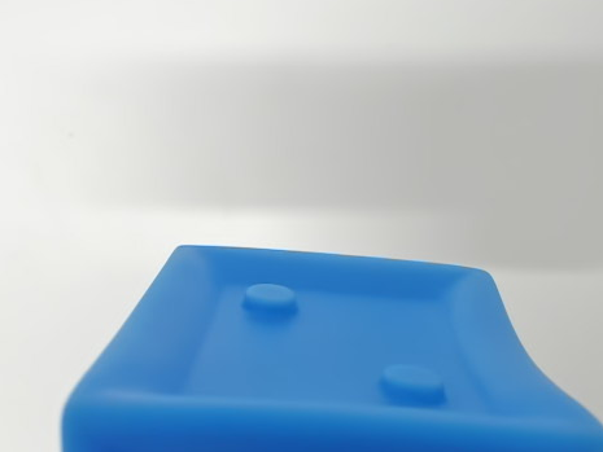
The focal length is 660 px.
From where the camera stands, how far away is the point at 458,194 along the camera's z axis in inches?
8.54

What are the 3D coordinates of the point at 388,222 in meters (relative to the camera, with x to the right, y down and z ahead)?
(0.029, -0.001, 0.221)

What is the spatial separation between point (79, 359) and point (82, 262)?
0.121 feet

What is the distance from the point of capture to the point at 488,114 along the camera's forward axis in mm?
210

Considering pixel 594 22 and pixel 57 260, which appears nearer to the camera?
pixel 594 22

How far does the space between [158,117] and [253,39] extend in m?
0.040

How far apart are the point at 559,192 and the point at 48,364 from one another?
18.9 centimetres

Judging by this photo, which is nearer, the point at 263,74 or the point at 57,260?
the point at 263,74

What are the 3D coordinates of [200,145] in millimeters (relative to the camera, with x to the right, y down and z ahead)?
(-33, -26, 219)

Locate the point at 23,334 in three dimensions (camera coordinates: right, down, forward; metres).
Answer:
(-0.098, 0.039, 0.240)

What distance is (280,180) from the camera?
220 mm

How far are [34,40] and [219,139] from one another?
0.208 ft

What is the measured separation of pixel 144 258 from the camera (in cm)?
23.0

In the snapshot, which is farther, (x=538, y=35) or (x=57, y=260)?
(x=57, y=260)

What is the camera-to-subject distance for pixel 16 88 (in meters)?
0.218

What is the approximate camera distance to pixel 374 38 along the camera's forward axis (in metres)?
0.207

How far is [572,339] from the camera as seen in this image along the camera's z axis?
22.7 cm

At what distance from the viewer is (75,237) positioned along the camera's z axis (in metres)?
0.229

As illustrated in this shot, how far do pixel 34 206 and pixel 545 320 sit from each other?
0.179 m

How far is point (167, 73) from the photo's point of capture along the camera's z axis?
213 mm

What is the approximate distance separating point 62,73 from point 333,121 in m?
0.087
